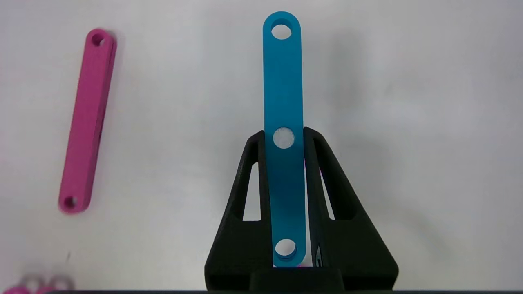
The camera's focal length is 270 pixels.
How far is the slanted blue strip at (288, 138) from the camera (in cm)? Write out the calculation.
Physical size ≈ 1.8 cm
Endpoints: (265, 139), (302, 138)
Size in pixels = √((302 - 265)² + (139 - 138)²) = 37 px
Depth = focal length · physical size / size in pixels = 270 · 1.8 / 37 = 13.1 cm
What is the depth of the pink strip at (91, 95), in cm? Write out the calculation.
Physical size ≈ 12.6 cm
Endpoints: (72, 213), (103, 30)
Size in pixels = √((103 - 72)² + (213 - 30)²) = 186 px
Depth = focal length · physical size / size in pixels = 270 · 12.6 / 186 = 18.3 cm
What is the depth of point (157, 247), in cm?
17.9
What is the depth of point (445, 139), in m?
0.174
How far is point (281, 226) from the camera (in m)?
0.127
